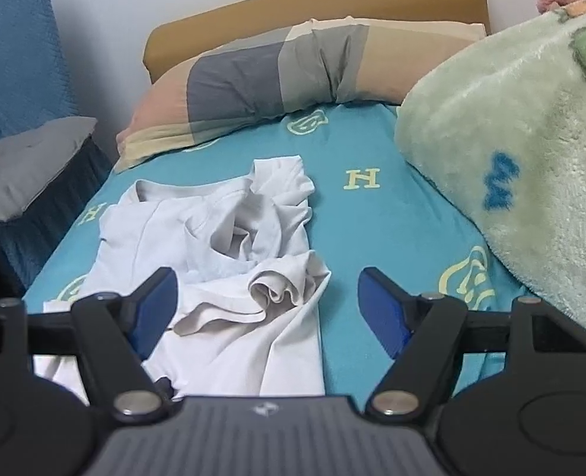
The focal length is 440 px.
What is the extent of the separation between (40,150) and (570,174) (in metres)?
0.988

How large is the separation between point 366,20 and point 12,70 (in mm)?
938

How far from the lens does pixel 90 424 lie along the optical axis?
2.05 inches

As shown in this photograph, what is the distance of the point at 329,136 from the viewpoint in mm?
614

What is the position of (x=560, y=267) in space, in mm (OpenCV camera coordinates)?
(206, 29, 297)

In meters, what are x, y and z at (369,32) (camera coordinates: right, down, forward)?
(0.128, -0.328, 0.654)

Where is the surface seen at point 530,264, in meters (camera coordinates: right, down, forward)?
(0.193, 0.027, 0.323)

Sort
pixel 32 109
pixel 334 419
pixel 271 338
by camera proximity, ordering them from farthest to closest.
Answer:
1. pixel 32 109
2. pixel 271 338
3. pixel 334 419

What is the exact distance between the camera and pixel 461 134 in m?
0.367

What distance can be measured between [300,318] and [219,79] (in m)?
0.512

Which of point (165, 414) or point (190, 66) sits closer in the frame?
point (165, 414)

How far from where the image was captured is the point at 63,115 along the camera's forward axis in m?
0.990

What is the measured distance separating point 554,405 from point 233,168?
575 millimetres

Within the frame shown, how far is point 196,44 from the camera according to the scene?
0.923m

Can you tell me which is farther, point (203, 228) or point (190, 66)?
point (190, 66)

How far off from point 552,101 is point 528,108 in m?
0.022

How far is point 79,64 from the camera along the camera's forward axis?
113.9cm

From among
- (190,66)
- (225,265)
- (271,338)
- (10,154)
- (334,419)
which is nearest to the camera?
(334,419)

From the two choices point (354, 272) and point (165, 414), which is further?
point (354, 272)

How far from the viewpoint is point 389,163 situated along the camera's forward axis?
523 millimetres

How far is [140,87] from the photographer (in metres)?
1.160

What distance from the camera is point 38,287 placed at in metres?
0.491

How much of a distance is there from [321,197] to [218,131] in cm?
28.8
